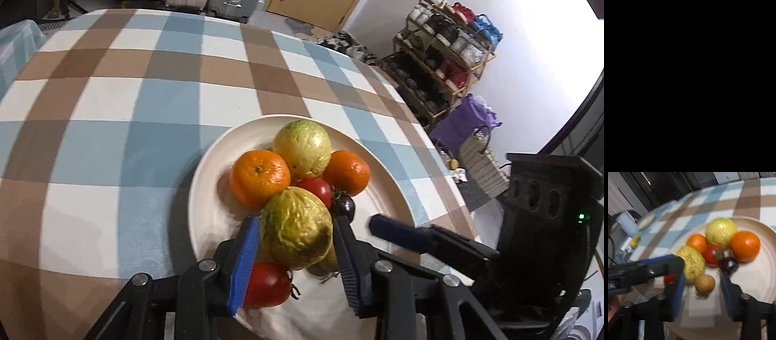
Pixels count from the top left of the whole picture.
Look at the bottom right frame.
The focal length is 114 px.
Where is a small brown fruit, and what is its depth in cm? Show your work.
Position in the image: (705, 284)
Edges: (696, 279), (712, 292)
Apparent size = √((712 - 696)² + (292 - 279)²) = 21 px
True size ≈ 2.6 cm
Depth = focal length · true size / apparent size = 114 · 2.6 / 21 = 14.1 cm
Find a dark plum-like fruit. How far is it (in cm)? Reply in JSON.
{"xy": [729, 265], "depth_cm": 14.3}
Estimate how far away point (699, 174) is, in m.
2.16
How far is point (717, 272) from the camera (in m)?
0.17
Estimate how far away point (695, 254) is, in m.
0.16
